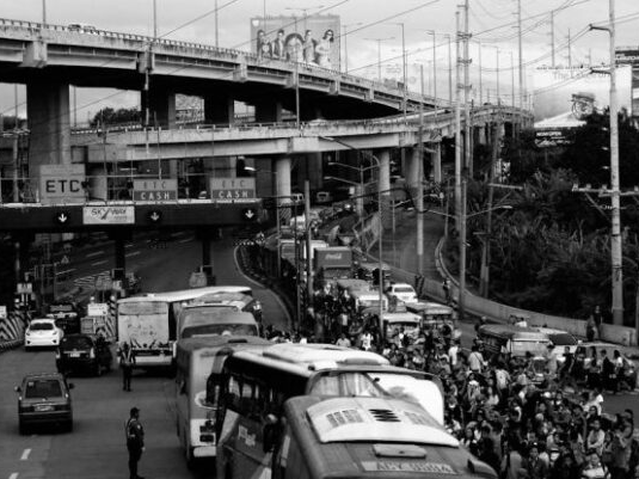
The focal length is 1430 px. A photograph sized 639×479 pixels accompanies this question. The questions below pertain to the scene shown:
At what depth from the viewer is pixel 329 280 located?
3086 inches

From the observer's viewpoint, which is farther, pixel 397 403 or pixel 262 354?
pixel 262 354

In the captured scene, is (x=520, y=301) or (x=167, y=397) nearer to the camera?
(x=167, y=397)

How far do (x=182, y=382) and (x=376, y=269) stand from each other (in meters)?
49.3

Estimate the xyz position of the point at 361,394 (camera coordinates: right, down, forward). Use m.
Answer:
(0.49, 1.84, 16.92)

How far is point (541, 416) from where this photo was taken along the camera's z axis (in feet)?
83.4

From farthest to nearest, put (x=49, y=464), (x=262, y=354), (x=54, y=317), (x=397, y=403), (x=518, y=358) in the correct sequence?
(x=54, y=317) > (x=518, y=358) > (x=49, y=464) > (x=262, y=354) > (x=397, y=403)

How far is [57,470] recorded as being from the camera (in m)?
30.0

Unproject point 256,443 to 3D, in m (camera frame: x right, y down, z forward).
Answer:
(-0.85, 2.76, 19.33)

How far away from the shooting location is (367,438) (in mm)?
12406

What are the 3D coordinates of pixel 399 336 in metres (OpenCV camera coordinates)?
(2.85, 3.44, 50.91)

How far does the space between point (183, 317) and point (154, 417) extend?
5550mm

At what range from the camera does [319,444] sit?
12617 mm

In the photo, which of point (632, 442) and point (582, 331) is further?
point (582, 331)

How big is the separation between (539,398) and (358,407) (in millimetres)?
15596

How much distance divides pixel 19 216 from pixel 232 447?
2401 inches

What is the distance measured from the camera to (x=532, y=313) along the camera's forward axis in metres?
67.8

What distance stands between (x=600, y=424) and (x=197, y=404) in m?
7.86

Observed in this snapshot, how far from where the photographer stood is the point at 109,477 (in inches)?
1142

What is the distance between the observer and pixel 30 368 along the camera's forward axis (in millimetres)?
55152

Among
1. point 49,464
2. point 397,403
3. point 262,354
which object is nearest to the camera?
point 397,403

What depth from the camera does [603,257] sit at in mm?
73756

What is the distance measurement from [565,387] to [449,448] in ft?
82.7
